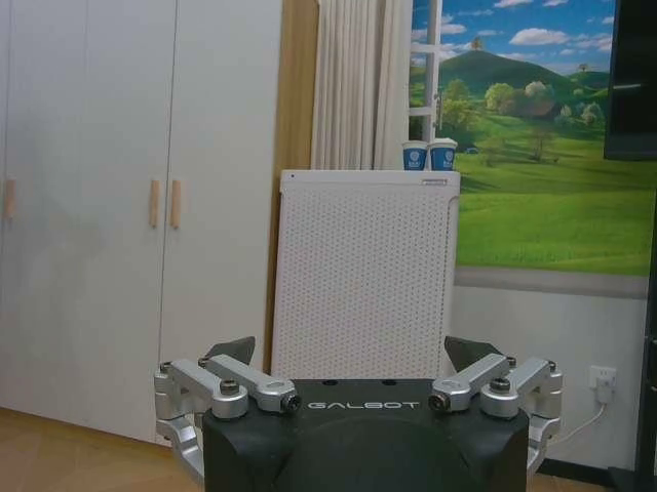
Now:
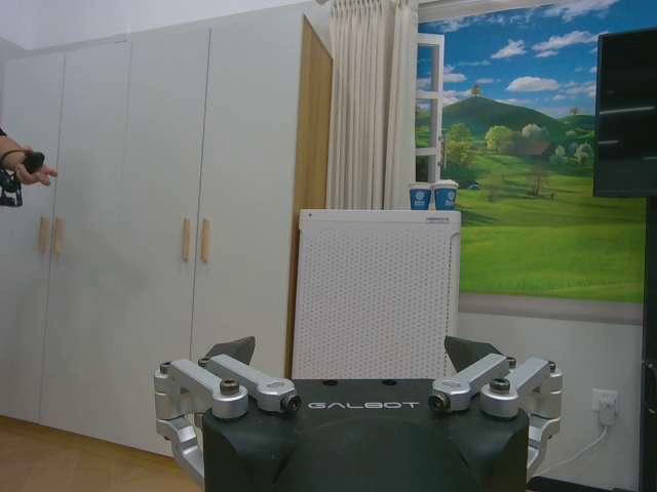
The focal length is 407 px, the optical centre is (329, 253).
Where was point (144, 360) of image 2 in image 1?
[110, 336]
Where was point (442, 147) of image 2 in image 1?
[438, 106]
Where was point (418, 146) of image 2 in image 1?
[412, 104]
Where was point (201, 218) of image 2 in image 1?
[171, 180]
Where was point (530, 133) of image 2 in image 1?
[534, 92]
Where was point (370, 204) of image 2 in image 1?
[359, 165]
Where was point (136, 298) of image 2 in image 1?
[99, 269]
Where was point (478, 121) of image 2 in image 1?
[478, 78]
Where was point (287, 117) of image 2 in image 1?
[268, 64]
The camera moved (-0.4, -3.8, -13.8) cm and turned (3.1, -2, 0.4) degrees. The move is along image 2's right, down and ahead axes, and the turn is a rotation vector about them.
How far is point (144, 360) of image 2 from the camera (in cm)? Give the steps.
In image 1: (110, 336)
Lens distortion: small
Without the rotation = (110, 336) rotated by (-3.1, 2, -0.4) degrees = (126, 359)
Disparity in x = 126 - 144 = -18 px
Pixels from centre = 126 - 329 = -203 px
Depth = (focal length * move right - pixels from centre * move ahead) / disparity = (407 * (-0.4) - (-203) * (-13.8)) / (-18) = (-162.8 - 2801.4) / (-18) = -2964.2 / (-18) = 164.7 cm
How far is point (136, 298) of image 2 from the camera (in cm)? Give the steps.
In image 1: (99, 269)
Lens distortion: small
Without the rotation = (99, 269) rotated by (-3.1, 2, -0.4) degrees = (117, 292)
Disparity in x = 117 - 136 = -19 px
Pixels from centre = 117 - 329 = -212 px
Depth = (focal length * move right - pixels from centre * move ahead) / disparity = (407 * (-0.4) - (-212) * (-13.8)) / (-19) = (-162.8 - 2925.6) / (-19) = -3088.4 / (-19) = 162.5 cm
